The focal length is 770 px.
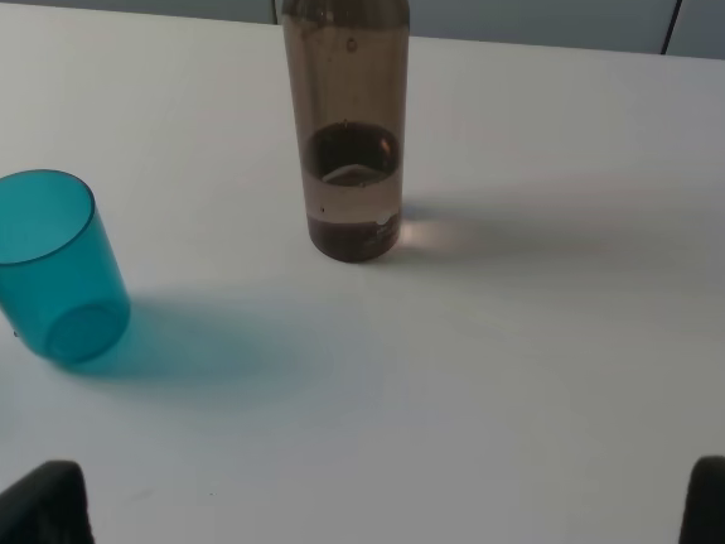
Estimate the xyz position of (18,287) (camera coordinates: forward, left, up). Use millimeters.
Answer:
(332, 148, -7)

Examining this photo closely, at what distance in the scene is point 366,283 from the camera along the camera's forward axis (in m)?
0.423

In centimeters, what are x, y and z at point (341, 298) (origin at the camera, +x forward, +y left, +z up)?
(41.6, 1.2, -1.4)

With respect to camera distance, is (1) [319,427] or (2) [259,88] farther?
(2) [259,88]

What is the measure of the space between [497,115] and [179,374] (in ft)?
0.905

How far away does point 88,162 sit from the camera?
49.8 centimetres

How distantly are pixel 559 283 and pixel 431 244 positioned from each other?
0.244 feet

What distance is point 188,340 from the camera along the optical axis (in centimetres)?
39.7

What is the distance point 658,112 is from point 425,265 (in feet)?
0.698

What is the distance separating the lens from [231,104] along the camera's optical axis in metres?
0.534

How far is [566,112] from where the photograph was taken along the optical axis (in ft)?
1.709

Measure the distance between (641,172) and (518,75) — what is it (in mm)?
116

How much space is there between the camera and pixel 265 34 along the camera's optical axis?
581 mm

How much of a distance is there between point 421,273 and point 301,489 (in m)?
0.140

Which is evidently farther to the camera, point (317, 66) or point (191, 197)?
point (191, 197)

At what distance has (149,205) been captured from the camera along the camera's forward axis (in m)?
0.471

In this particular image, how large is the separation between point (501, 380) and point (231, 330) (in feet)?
0.464

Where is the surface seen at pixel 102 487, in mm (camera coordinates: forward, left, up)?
(346, 117, -97)

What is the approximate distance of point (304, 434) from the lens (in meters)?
0.367

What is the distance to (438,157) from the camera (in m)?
0.494
